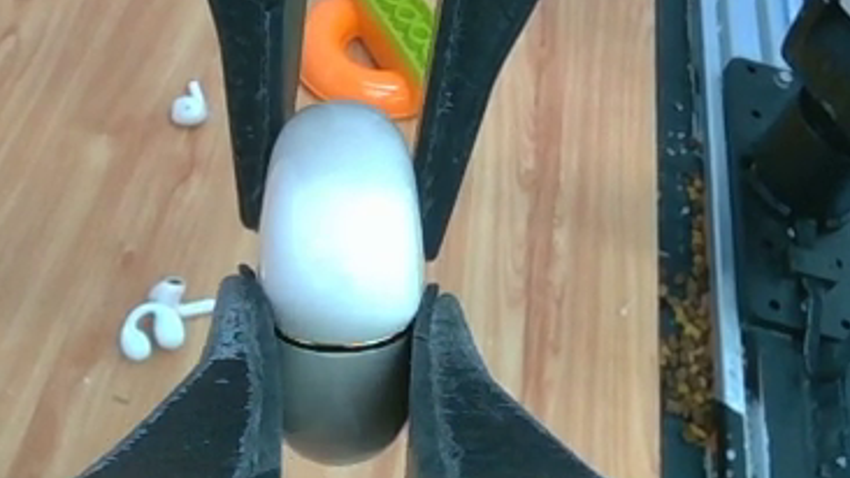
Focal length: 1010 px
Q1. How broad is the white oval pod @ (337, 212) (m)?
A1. About 0.021 m

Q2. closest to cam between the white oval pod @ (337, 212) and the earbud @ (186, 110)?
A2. The white oval pod

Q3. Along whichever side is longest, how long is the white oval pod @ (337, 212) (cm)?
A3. About 5.0 cm

